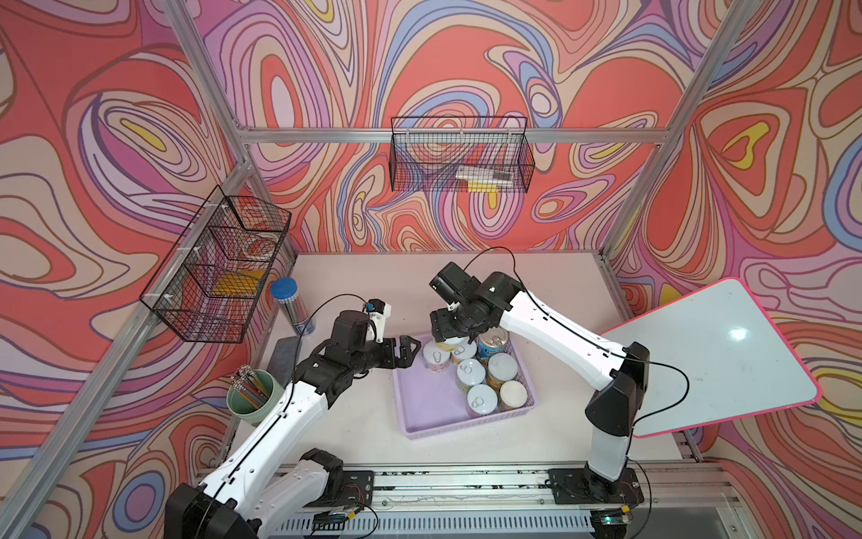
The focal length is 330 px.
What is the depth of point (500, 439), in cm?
82.6
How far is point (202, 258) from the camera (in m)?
0.739
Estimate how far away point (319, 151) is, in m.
0.964
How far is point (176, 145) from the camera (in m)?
0.711
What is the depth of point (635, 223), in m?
1.096
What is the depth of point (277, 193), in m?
1.054
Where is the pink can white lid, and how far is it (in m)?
(481, 399), 0.827 m
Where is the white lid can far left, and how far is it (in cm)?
(471, 371), 87.3 cm
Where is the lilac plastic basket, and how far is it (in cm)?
(435, 404), 87.4 cm
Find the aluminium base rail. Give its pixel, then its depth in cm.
(498, 504), 74.3 cm
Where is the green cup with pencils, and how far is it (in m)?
(245, 379), 0.740 m
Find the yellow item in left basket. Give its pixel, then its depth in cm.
(245, 283), 72.8 cm
